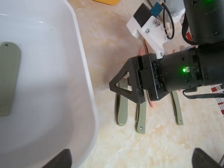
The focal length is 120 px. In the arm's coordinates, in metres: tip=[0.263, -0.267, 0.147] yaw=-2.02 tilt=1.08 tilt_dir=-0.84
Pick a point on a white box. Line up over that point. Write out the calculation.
White box: pixel (86, 71)
Going straight down, the gripper lands at: (81, 155)
Gap right in the image ~ -0.029 m, after correcting for the viewing angle (in raw pixels, the point is right of the landing spot)
Gap up in the image ~ 0.097 m
Image right, in the arm's axes = (cos(yaw), sin(yaw)) = (cos(-2.02), sin(-2.02)) = (-0.434, -0.901)
Image up, in the arm's axes = (-sin(yaw), cos(yaw)) = (0.901, -0.434)
Move = gap right * image right + gap up * image up = -0.029 * (-0.434, -0.901) + 0.097 * (0.901, -0.434) = (0.100, -0.016) m
Target = tip + move = (0.263, -0.267) + (0.100, -0.016) = (0.363, -0.283) m
Length of the move = sqrt(0.100**2 + (-0.016)**2) = 0.101 m
Already lined up (within 0.02 m)? 0.101 >= 0.02, so no
